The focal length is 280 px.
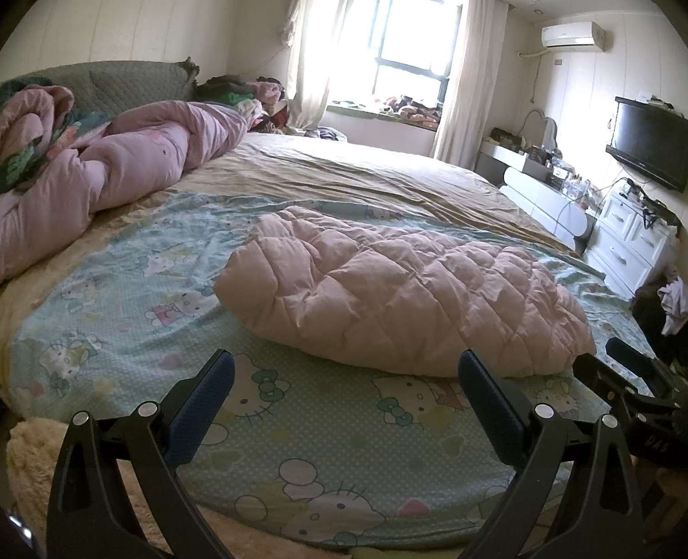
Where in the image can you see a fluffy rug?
(33, 457)

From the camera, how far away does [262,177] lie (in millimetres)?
868

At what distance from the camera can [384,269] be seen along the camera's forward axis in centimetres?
30.7

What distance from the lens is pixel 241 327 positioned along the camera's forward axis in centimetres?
33.5

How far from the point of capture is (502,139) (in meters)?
2.368

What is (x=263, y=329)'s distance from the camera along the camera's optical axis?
256 millimetres

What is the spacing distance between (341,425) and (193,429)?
0.212m

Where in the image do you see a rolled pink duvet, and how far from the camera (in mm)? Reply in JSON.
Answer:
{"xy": [122, 167], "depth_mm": 508}

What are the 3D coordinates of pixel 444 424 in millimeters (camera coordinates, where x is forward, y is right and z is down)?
(263, 112, 163)

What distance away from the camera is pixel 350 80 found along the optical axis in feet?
9.008

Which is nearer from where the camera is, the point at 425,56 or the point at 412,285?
the point at 412,285

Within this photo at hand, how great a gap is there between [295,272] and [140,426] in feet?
0.757

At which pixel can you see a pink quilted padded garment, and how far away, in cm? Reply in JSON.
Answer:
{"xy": [403, 297], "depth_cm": 28.8}

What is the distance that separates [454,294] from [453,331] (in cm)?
4.4

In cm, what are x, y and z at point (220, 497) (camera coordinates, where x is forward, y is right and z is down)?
(16.7, -10.9, 19.2)

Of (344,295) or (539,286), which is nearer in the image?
(344,295)

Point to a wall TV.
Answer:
(649,140)

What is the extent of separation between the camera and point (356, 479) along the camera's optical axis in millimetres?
209

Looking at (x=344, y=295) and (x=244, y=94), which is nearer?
(x=344, y=295)

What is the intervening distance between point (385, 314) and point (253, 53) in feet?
10.322

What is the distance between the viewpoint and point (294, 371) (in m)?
0.299
